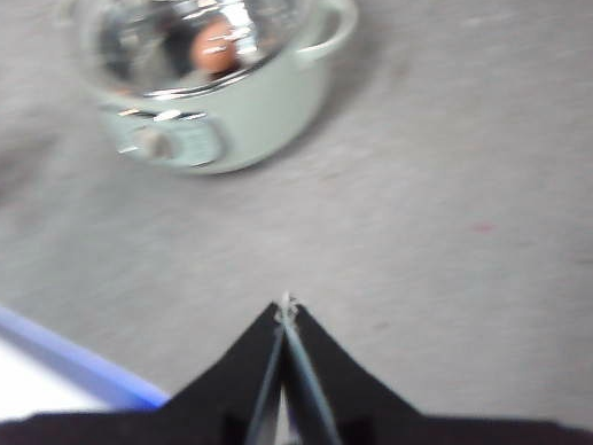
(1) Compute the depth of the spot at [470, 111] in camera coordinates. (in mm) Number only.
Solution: 541
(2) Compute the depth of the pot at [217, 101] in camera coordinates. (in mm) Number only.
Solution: 436
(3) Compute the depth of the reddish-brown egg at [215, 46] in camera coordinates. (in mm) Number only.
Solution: 523
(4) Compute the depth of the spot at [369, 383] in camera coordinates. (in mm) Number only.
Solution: 92
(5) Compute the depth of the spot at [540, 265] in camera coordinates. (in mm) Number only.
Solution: 455
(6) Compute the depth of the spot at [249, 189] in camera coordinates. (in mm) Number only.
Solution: 537
